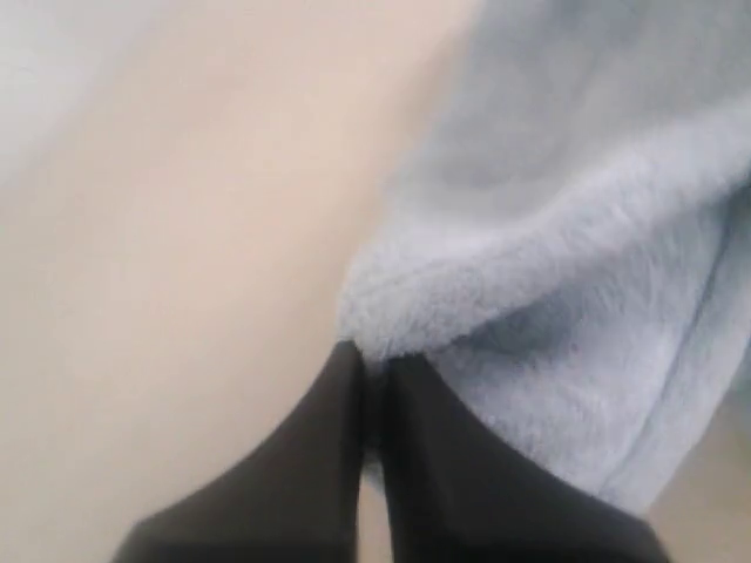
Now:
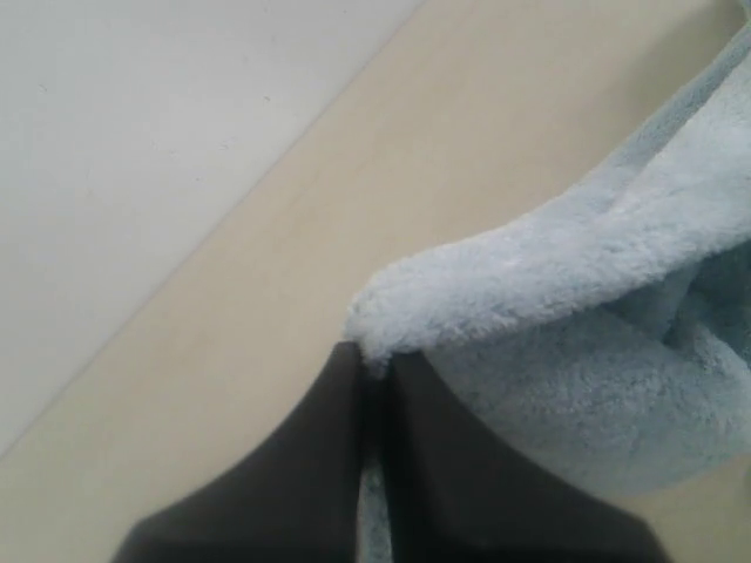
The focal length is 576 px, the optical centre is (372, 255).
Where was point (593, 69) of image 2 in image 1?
[381, 75]
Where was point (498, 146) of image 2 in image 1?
[283, 148]
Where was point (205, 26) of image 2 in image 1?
out of view
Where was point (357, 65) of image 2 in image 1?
[145, 34]
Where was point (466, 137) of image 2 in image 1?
[253, 135]
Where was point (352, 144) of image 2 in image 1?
[133, 128]
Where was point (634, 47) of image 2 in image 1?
[420, 57]
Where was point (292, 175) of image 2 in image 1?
[62, 157]
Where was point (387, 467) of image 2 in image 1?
on the gripper
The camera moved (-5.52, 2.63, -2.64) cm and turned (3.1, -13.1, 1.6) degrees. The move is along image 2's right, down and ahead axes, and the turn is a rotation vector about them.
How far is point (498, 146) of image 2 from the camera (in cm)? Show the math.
In image 1: (283, 148)
Lens distortion: small
With the camera's turn undone = (283, 148) rotated by (-3.1, 13.1, -1.6) degrees = (413, 182)
Disparity in x = 413 − 498 = -85 px
Pixels from centre = 413 − 372 = 41 px
Depth = (focal length × move right − pixels from centre × move ahead) ÷ disparity = (576 × (-5.52) − 41 × (-2.64)) ÷ (-85) = (-3179.52 − (-108.24)) ÷ (-85) = -3071.28 ÷ (-85) = 36.1 cm
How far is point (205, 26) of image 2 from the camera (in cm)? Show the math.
In image 1: out of view, so can't triangulate
Depth ≈ 41.5 cm
